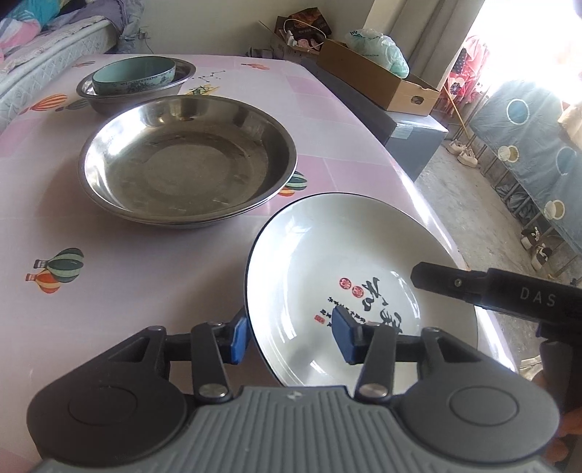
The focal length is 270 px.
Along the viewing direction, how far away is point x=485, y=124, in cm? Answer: approx. 167.8cm
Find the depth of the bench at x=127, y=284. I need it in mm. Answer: approx. 160mm
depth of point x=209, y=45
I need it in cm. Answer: approx. 137.3cm
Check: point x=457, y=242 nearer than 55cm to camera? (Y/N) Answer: N
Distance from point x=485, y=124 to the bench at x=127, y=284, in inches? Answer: approx. 99.3in
